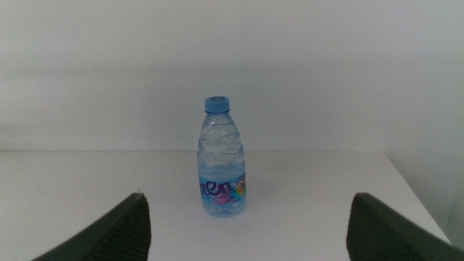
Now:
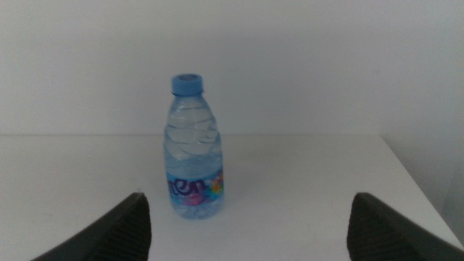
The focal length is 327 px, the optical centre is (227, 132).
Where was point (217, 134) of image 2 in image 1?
[240, 146]
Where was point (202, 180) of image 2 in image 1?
[229, 182]
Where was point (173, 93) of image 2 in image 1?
[206, 111]
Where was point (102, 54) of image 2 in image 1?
[144, 81]
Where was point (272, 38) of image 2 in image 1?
[287, 67]
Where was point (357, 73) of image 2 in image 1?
[361, 97]
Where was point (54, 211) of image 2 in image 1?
[106, 209]
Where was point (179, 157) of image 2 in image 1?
[210, 164]
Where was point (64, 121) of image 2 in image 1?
[108, 138]
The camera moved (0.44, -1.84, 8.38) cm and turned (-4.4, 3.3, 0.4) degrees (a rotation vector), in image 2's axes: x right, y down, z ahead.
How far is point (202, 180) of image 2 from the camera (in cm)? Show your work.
In image 1: (229, 182)
Lens distortion: small
Corrected for the turn = (229, 182) rotated by (4.4, -3.3, -0.4) degrees = (210, 157)
Parallax in y = 157 - 180 = -23 px
Pixels from centre = 157 - 132 = 25 px
Depth = (focal length · move down - pixels from centre · move ahead) / parallax = (327 · (-1.84) - 25 · 8.38) / (-23) = (-601.68 - 209.5) / (-23) = -811.18 / (-23) = 35.3 cm
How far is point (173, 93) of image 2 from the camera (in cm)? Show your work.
In image 1: (206, 111)
Lens distortion: small
Corrected for the turn = (206, 111) rotated by (4.4, -3.3, -0.4) degrees = (187, 86)
Parallax in x = 187 - 173 = 14 px
Pixels from centre = 187 - 227 = -40 px
Depth = (focal length · move right - pixels from centre · move ahead) / parallax = (327 · 0.44 - (-40) · 8.38) / 14 = (143.88 - (-335.2)) / 14 = 479.08 / 14 = 34.2 cm
